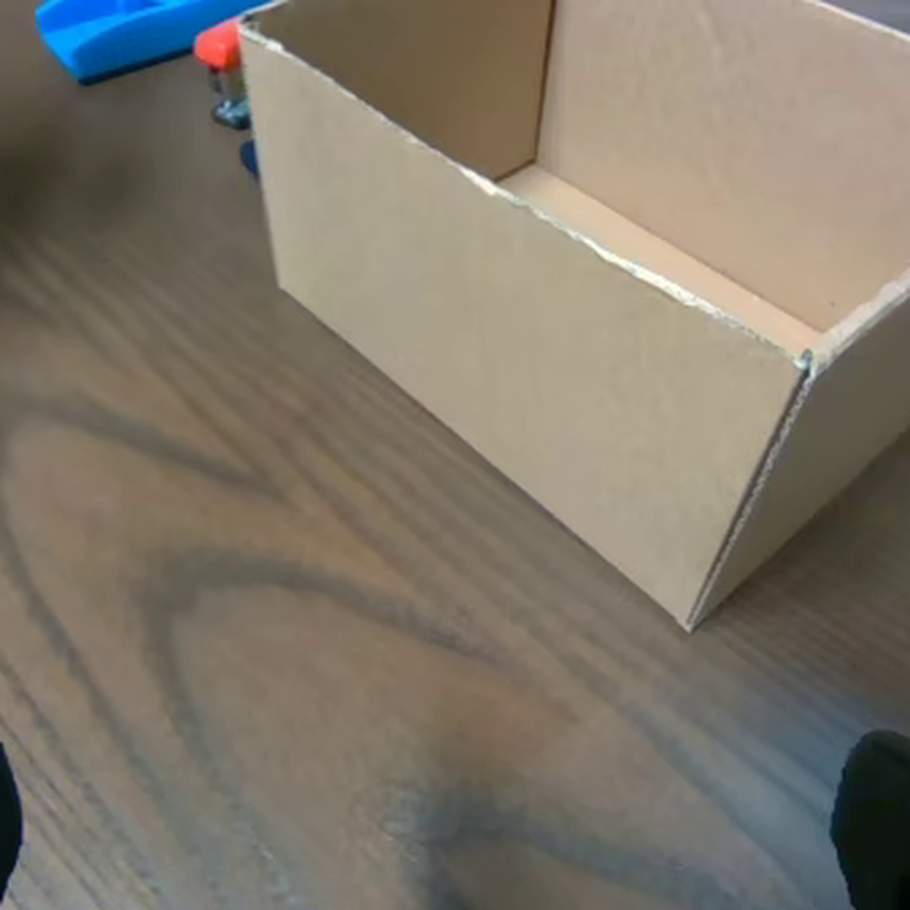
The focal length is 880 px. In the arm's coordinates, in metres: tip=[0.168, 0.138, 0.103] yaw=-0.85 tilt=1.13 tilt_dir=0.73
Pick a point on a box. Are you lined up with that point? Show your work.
Box: at (668, 220)
Spot straight below the gripper: below the image
Error right in the image ≈ 0.089 m
Error up in the image ≈ 0.242 m
Image right, in the arm's axes = (cos(yaw), sin(yaw)) = (cos(-0.85), sin(-0.85)) = (0.660, -0.751)
Image up, in the arm's axes = (-sin(yaw), cos(yaw)) = (0.751, 0.660)
Move = error right · image right + error up · image up = 0.089 · (0.660, -0.751) + 0.242 · (0.751, 0.660) = (0.240, 0.093) m
New position = tip + move = (0.168, 0.138) + (0.240, 0.093) = (0.408, 0.231) m
Distance to move = √(0.240² + 0.093²) = 0.257 m
Lined up (within 0.02 m)? 0.257 ≥ 0.02, so no
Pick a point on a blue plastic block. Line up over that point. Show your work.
Blue plastic block: at (109, 52)
Spot straight below the gripper: below the image
Error right in the image ≈ -0.150 m
Error up in the image ≈ 0.390 m
Image right, in the arm's axes = (cos(yaw), sin(yaw)) = (cos(-0.85), sin(-0.85)) = (0.660, -0.751)
Image up, in the arm's axes = (-sin(yaw), cos(yaw)) = (0.751, 0.660)
Move = error right · image right + error up · image up = -0.150 · (0.660, -0.751) + 0.390 · (0.751, 0.660) = (0.194, 0.370) m
New position = tip + move = (0.168, 0.138) + (0.194, 0.370) = (0.362, 0.508) m
Distance to move = √(0.194² + 0.370²) = 0.418 m
Lined up before the move (within 0.02 m)? 0.418 ≥ 0.02, so no
